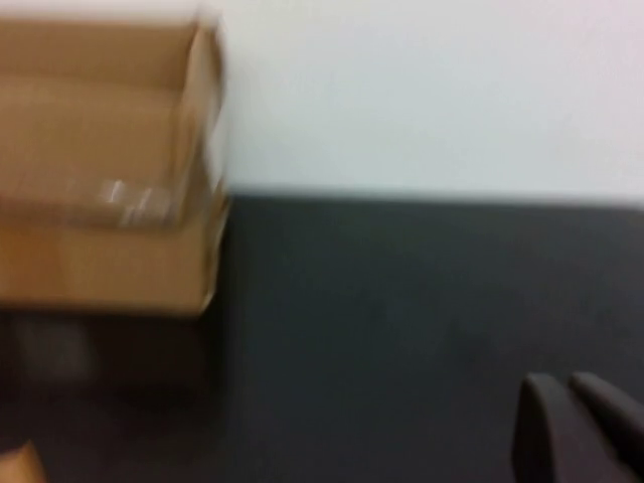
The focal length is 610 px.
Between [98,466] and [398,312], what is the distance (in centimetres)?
23.3

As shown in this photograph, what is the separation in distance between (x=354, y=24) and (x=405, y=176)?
0.541 feet

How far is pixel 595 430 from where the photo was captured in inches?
3.69

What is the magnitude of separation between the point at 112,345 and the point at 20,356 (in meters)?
0.057

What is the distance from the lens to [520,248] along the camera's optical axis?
549mm

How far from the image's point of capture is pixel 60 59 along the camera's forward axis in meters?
0.547

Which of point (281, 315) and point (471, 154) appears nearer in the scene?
point (281, 315)

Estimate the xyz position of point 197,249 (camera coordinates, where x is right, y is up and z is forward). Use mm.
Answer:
(-86, 4, 431)

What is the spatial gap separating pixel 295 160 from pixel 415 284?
211 mm

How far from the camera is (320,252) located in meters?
0.523

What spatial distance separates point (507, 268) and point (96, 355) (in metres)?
0.334

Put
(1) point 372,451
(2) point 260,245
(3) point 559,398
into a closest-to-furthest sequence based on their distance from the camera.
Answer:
(3) point 559,398 → (1) point 372,451 → (2) point 260,245

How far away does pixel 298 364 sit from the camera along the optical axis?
41.3 cm

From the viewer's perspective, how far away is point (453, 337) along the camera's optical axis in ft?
1.462

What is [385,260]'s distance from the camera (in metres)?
0.520

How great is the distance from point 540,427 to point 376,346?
1.096ft

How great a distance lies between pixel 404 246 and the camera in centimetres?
53.9

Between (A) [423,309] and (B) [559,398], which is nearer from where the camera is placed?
(B) [559,398]

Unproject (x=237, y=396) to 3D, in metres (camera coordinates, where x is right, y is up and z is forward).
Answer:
(-0.052, -0.090, 0.388)

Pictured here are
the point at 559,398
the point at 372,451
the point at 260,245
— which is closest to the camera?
the point at 559,398

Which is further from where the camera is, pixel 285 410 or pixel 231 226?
pixel 231 226

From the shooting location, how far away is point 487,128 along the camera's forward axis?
0.614m

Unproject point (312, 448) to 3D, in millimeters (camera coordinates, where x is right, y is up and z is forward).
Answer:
(-4, -114, 360)
